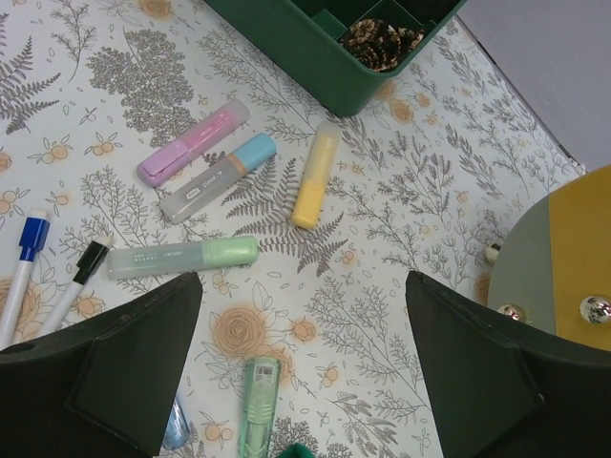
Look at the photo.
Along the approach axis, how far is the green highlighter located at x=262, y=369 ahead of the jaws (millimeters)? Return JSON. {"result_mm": 26}
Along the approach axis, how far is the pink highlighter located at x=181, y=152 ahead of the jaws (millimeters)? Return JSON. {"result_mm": 182}
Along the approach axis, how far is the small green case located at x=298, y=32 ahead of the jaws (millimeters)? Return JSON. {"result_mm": 277}
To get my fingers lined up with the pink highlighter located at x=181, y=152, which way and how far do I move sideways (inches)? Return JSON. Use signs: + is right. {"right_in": -4.2}
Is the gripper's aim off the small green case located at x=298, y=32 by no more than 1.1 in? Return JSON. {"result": true}
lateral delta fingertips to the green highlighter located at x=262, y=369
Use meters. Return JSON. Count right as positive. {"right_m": -0.033}
